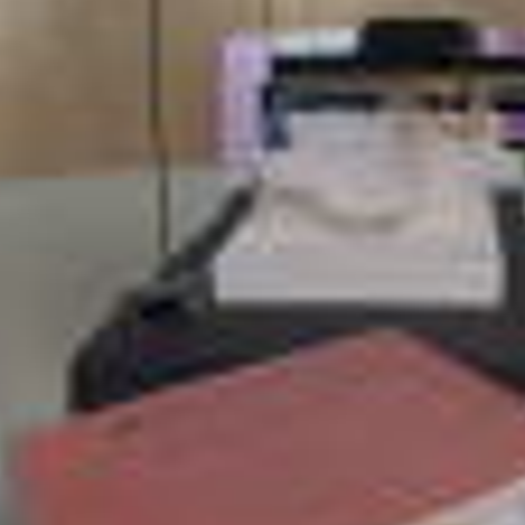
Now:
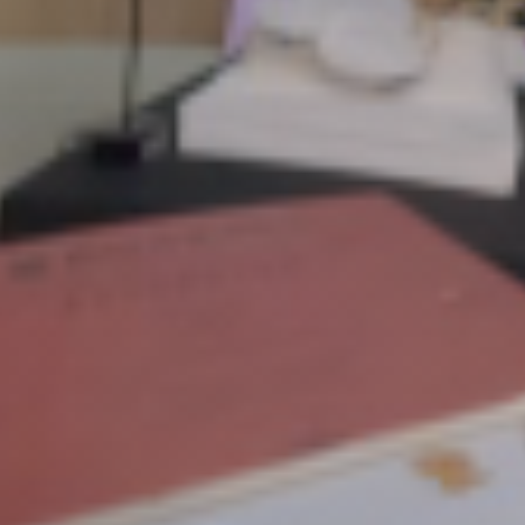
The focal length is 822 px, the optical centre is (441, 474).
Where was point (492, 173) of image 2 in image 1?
[480, 289]
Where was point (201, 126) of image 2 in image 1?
[231, 280]
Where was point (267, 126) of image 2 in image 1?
[287, 272]
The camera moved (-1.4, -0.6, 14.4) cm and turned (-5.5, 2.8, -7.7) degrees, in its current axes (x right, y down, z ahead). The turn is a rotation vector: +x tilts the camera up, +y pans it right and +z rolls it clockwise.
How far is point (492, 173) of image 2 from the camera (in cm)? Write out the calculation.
Same point in image 1: (480, 289)
Lens distortion: too large to triangulate
Estimated depth ≈ 74.9 cm
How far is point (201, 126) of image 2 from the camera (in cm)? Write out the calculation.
Same point in image 1: (231, 280)
Lens distortion: too large to triangulate
Estimated depth ≈ 73.1 cm
